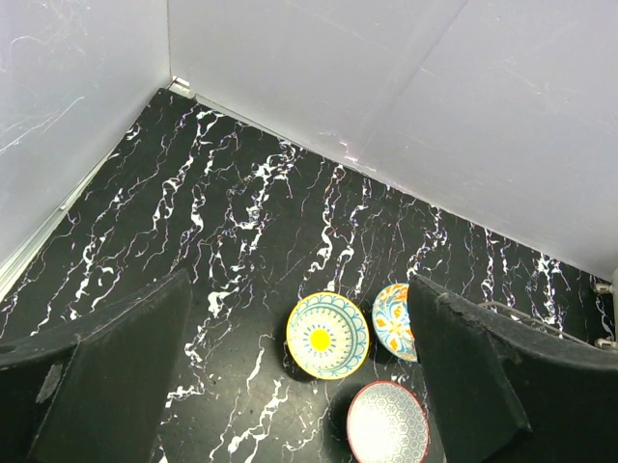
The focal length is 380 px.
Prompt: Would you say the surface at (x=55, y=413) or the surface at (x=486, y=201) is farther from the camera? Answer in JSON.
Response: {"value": "surface at (x=486, y=201)"}

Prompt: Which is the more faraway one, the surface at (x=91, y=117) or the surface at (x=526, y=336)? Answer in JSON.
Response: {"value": "surface at (x=91, y=117)"}

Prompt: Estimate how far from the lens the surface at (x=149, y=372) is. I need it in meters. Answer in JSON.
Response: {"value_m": 0.111}

